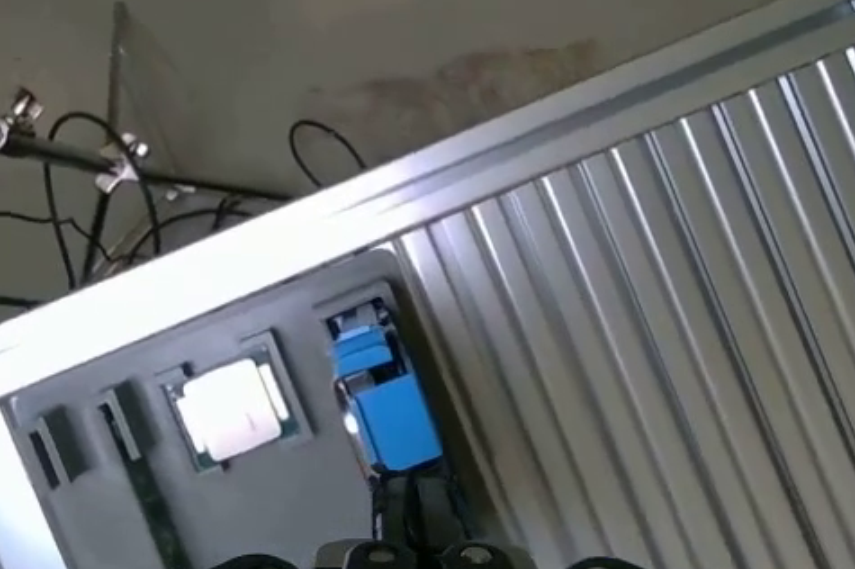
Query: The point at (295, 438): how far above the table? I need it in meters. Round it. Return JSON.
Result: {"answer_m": 0.02}
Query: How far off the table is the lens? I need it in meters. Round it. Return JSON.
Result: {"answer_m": 0.37}
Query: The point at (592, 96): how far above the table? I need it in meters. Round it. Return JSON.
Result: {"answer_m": 0.00}
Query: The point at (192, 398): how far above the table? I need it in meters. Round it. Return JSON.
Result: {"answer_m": 0.02}
